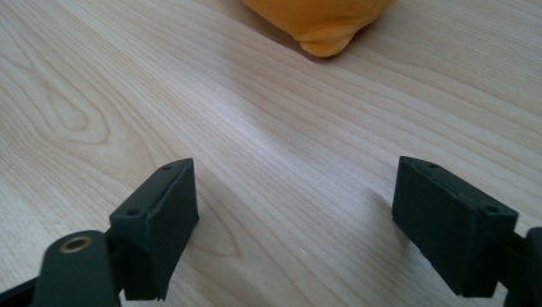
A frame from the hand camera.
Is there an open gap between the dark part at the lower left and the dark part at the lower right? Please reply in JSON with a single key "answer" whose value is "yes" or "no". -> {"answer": "yes"}
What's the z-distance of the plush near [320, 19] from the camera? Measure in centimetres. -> 12.4 cm
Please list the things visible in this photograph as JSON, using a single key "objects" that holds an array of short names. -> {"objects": ["orange plush-like object", "left black gripper jaw", "right black gripper jaw", "light wood-grain surface"]}
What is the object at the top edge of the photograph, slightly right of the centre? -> It is a soft, orange, plush-like object that is only partly in view.
